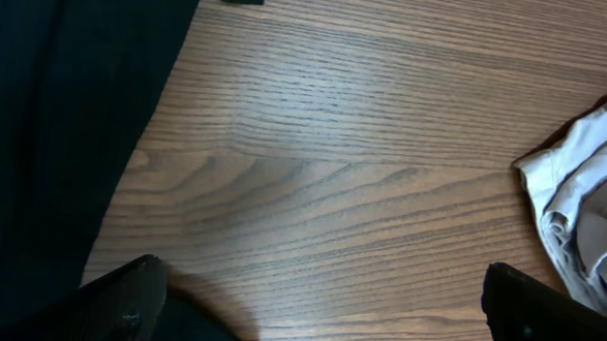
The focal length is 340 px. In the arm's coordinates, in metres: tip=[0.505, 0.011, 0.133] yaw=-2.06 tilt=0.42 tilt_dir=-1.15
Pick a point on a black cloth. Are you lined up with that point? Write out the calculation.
Black cloth: at (91, 24)
Going straight down, the gripper lands at: (269, 180)
Error right in the picture ≈ -0.095 m
Error up in the picture ≈ 0.093 m
Picture right, in the arm's axes = (cos(yaw), sin(yaw)) = (cos(-2.06), sin(-2.06)) = (-0.470, -0.883)
Picture up, in the arm's axes = (-sin(yaw), cos(yaw)) = (0.883, -0.470)
Move = error right × picture right + error up × picture up = -0.095 × (-0.470, -0.883) + 0.093 × (0.883, -0.470) = (0.127, 0.040) m
New position = tip + move = (0.505, 0.011) + (0.127, 0.040) = (0.632, 0.051) m
Distance to move = √(0.127² + 0.040²) = 0.133 m
Lined up (within 0.02 m)? 0.133 ≥ 0.02, so no
